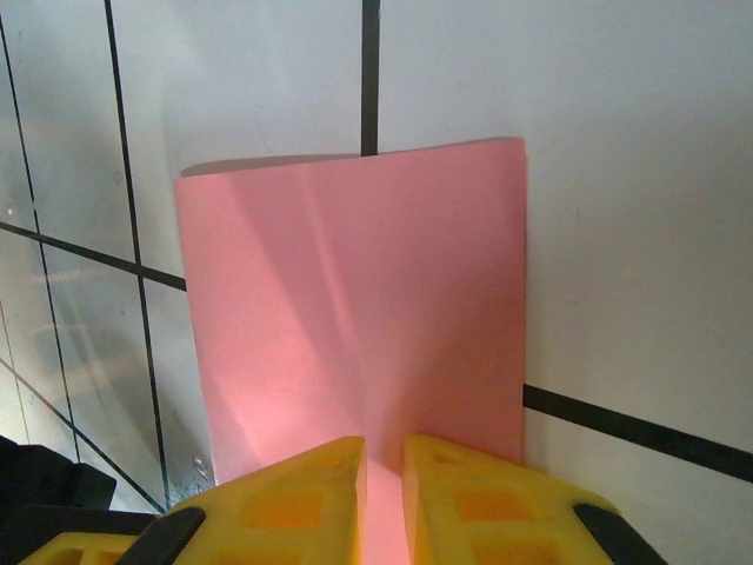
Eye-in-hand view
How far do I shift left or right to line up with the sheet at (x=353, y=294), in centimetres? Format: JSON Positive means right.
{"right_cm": -0.7}
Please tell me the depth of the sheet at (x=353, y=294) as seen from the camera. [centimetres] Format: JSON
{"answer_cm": 9.2}
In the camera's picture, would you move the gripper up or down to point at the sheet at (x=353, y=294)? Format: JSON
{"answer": "up"}
